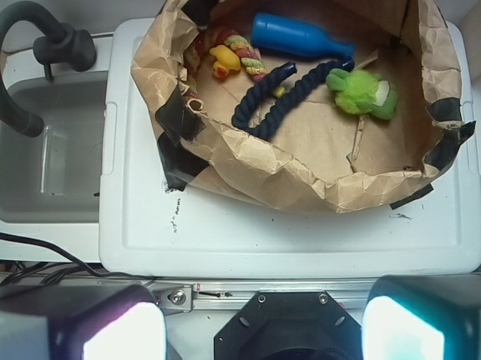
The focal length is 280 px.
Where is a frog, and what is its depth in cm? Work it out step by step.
Location: (360, 92)
Edge pixels: (328, 87), (397, 98)
Size in the image = √((397 - 328)² + (98 - 87)²) = 70 px
True size ≈ 7.1 cm
Distance from the camera = focal length × true size / size in the image = 280 × 7.1 / 70 = 28.4 cm
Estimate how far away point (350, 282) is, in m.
0.29
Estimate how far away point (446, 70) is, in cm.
20.5
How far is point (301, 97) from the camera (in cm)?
30.0
